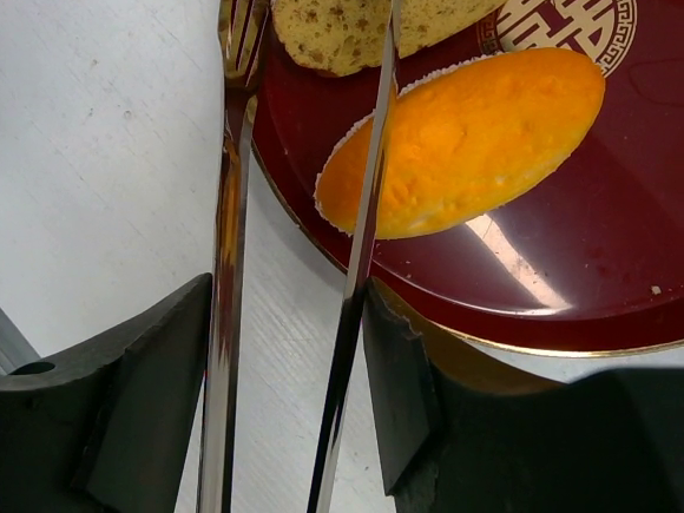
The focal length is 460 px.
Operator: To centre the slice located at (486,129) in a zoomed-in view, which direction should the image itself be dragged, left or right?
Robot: Left
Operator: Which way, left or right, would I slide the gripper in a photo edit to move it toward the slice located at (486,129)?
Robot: Right
